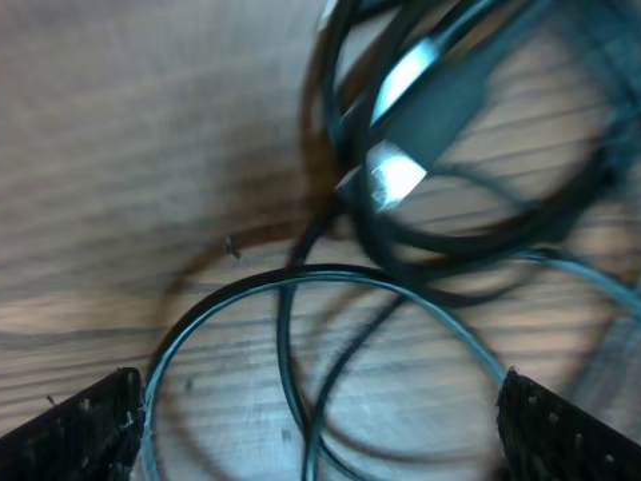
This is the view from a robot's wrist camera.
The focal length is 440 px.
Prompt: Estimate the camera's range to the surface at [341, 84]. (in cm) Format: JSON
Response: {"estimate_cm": 12.4}

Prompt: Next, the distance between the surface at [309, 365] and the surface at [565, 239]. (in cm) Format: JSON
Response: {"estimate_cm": 9.2}

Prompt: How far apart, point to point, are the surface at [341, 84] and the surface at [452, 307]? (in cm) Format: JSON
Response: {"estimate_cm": 7.7}

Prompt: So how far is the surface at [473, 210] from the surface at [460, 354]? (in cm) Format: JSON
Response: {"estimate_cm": 4.8}

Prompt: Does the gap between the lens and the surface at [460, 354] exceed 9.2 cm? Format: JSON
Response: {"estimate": true}

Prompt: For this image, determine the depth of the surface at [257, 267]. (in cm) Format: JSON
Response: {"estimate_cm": 13.2}

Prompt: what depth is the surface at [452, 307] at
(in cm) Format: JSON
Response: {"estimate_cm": 13.9}

